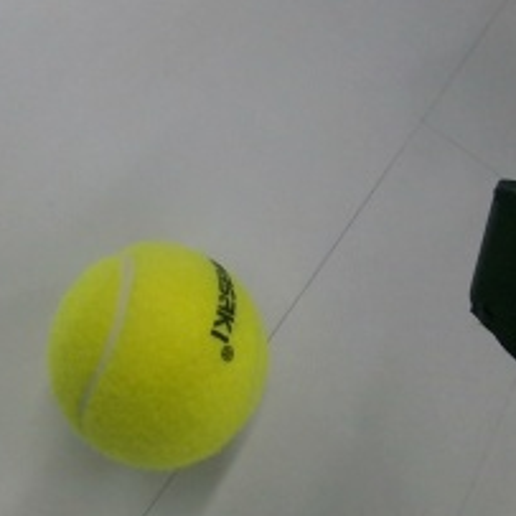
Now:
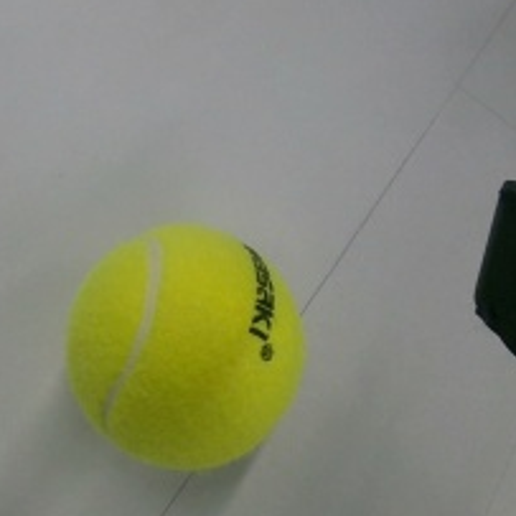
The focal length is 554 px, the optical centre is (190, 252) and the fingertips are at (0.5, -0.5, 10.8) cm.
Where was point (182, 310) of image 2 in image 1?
[149, 315]
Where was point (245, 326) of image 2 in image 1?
[207, 329]
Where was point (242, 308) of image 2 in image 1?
[204, 313]
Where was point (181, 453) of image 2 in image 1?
[150, 448]
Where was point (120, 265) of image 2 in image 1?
[96, 276]
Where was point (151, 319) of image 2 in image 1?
[121, 322]
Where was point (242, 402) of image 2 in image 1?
[205, 399]
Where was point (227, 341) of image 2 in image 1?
[190, 342]
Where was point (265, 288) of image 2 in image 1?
[227, 296]
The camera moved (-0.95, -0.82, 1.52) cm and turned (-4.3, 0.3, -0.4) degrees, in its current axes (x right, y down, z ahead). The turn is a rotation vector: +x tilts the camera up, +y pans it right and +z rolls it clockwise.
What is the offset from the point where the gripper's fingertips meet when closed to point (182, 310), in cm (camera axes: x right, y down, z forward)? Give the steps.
Same point in image 1: (149, 315)
Lens distortion: small
Without the rotation = (149, 315) rotated by (4.3, -0.3, 0.4) degrees = (146, 273)
Parallax in y = 273 − 310 = -37 px
Pixels from centre = 273 − 252 = 21 px
Depth = (focal length × move down − pixels from centre × move ahead) / parallax = (554 × (-0.82) − 21 × 1.52) / (-37) = (-454.28 − 31.92) / (-37) = -486.2 / (-37) = 13.1 cm
Right of the camera = (x − centre x) × depth / focal length = (182 − 190) × 13.1 / 554 = -0.2 cm
Down from the camera = (y − centre y) × depth / focal length = (310 − 252) × 13.1 / 554 = 1.4 cm
Offset = (right, down, depth) − fingertips = (-0.2, 1.4, 13.1) − (0.5, -0.5, 10.8) = (-0.7, 1.9, 2.3) cm
Would closing now pinch that exact spot? no
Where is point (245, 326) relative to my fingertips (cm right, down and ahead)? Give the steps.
Same point in image 1: (207, 329)
Lens distortion: small
Without the rotation = (207, 329) rotated by (4.3, -0.3, 0.4) degrees = (204, 287)
Parallax in x = 204 − 245 = -41 px
Pixels from centre = 204 − 190 = 14 px
Depth = (focal length × move right − pixels from centre × move ahead) / parallax = (554 × (-0.95) − 14 × 1.52) / (-41) = (-526.3 − 21.28) / (-41) = -547.58 / (-41) = 13.4 cm
Right of the camera = (x − centre x) × depth / focal length = (245 − 190) × 13.4 / 554 = 1.3 cm
Down from the camera = (y − centre y) × depth / focal length = (326 − 252) × 13.4 / 554 = 1.8 cm
Offset = (right, down, depth) − fingertips = (1.3, 1.8, 13.4) − (0.5, -0.5, 10.8) = (0.8, 2.3, 2.6) cm
Would closing now pinch that exact spot? no
